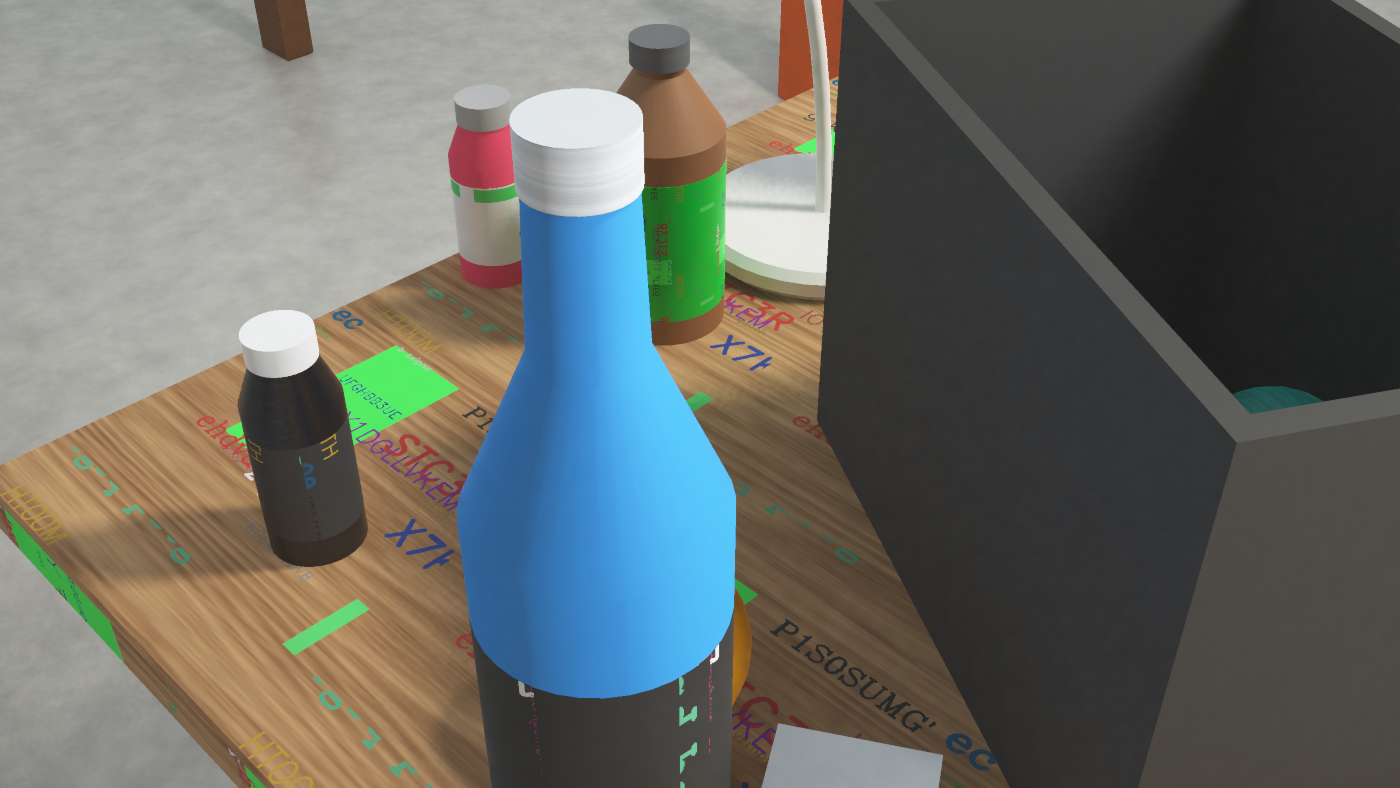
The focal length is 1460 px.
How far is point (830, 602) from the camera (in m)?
0.627
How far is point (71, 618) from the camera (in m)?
1.646
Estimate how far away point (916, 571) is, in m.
0.617
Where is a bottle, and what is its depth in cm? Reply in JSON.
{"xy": [679, 186], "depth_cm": 72.4}
